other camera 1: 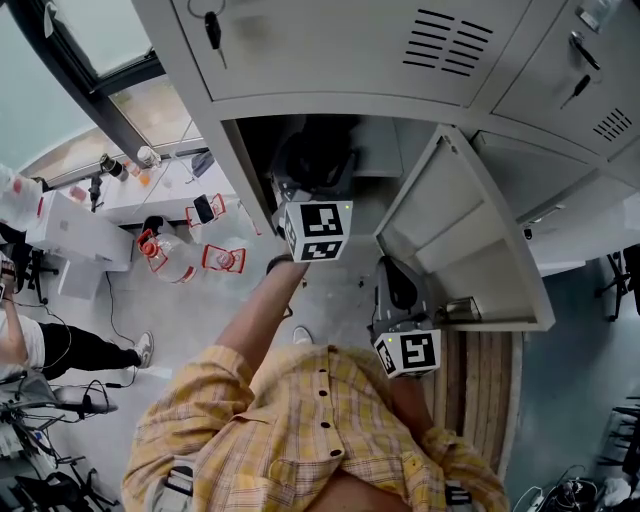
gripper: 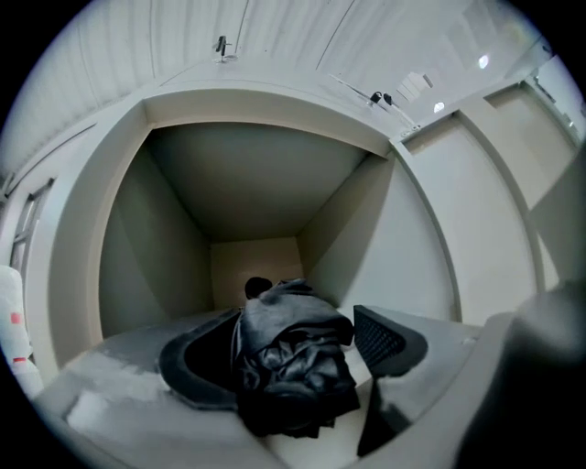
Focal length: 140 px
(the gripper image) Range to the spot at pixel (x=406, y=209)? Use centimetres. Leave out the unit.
14.2
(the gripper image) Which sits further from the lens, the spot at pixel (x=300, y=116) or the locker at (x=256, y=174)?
locker at (x=256, y=174)
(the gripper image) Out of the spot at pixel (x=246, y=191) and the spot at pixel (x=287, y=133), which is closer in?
spot at pixel (x=287, y=133)
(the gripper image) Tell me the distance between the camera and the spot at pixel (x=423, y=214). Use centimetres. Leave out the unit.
12.1
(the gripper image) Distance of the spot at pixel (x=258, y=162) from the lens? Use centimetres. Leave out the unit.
15.2
